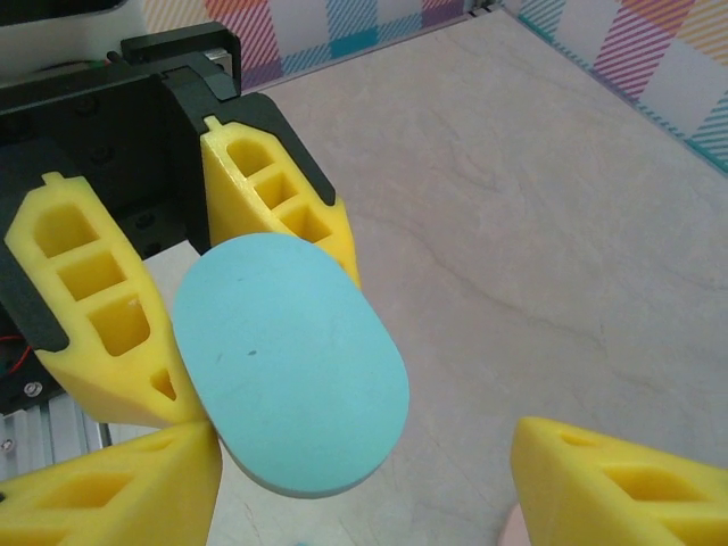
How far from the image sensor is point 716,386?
1.272 feet

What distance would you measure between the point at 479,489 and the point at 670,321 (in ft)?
0.809

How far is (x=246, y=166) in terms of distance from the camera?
12.4 centimetres

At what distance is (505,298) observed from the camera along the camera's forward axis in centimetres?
44.4

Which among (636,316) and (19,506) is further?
(636,316)

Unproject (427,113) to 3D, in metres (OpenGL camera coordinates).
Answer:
(0.092, 0.216, -0.598)

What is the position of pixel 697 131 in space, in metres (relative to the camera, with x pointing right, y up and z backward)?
(0.419, 0.177, -0.547)

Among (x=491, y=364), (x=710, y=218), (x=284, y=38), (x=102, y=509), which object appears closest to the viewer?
(x=102, y=509)

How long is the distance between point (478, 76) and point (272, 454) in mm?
663

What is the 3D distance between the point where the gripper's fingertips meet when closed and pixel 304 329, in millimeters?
27

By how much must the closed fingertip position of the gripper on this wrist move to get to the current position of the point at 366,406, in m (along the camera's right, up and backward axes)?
(0.000, 0.009, 0.006)

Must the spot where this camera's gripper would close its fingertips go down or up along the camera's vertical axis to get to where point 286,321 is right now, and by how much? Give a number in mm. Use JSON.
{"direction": "up", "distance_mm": 25}

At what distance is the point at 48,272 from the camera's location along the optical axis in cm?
8.9

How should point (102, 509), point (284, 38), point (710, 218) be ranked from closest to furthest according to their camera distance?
point (102, 509)
point (710, 218)
point (284, 38)

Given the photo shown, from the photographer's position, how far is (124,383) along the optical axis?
0.089 meters

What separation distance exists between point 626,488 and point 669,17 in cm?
65.5

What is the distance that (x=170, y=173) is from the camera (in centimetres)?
14.4

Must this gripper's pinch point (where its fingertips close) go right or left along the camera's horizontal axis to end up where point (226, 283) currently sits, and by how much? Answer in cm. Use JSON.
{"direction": "left", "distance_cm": 3.0}

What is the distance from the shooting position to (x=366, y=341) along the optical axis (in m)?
0.093

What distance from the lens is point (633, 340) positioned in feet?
1.356

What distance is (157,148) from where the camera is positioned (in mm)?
135

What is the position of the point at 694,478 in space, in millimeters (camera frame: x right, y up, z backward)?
(49, -30, -65)

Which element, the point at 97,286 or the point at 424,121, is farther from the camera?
the point at 424,121

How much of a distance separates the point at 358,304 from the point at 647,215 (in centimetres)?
50.9

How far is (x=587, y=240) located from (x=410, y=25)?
519mm

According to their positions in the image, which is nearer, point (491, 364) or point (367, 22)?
point (491, 364)

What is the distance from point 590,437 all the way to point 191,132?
0.115 metres
